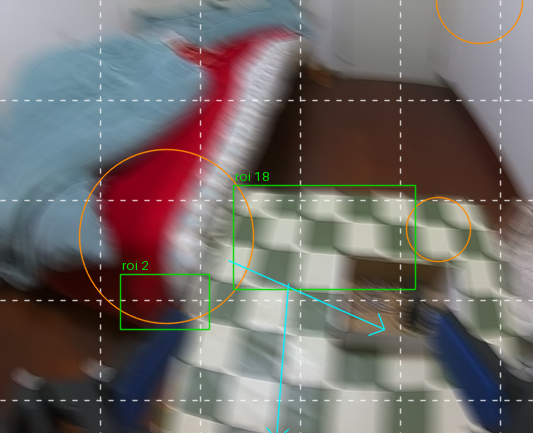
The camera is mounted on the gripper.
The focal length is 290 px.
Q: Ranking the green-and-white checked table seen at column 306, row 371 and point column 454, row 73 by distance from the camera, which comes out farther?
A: Point column 454, row 73.
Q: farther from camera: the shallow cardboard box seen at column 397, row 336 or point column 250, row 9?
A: Point column 250, row 9.
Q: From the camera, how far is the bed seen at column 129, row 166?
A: 71 centimeters.
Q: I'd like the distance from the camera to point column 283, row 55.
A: 136 centimeters.
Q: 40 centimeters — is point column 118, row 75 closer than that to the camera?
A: No.
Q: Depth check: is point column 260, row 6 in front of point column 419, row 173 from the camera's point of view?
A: No.
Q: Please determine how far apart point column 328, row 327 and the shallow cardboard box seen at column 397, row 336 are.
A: 12 centimeters.
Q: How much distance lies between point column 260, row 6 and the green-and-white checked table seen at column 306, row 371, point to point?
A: 219 centimeters.
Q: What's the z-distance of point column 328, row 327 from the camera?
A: 43 centimeters.
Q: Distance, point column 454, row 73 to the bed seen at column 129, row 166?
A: 230 centimeters.
